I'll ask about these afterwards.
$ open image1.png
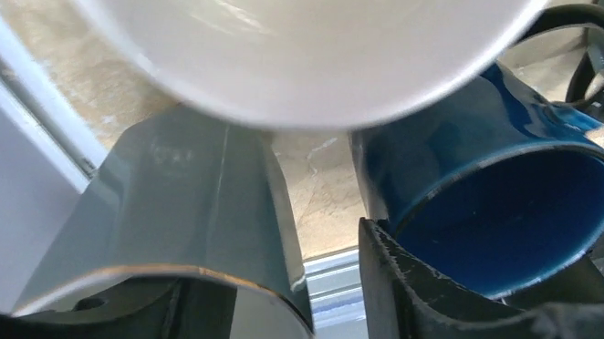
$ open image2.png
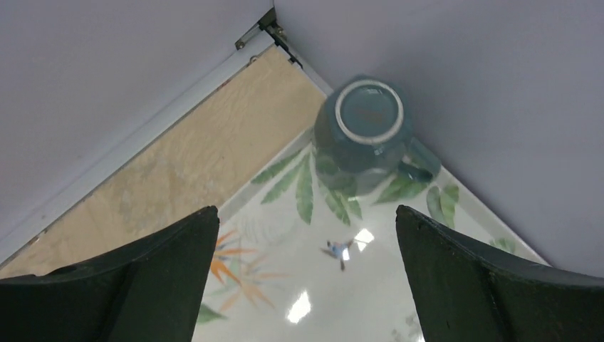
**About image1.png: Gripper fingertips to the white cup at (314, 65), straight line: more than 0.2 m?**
No.

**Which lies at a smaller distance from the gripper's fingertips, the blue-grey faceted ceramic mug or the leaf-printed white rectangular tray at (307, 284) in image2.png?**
The blue-grey faceted ceramic mug.

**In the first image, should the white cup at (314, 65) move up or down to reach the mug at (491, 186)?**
Down.

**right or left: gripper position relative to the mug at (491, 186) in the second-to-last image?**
Left.

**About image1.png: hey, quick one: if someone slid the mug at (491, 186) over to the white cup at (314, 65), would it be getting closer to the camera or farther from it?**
Closer.

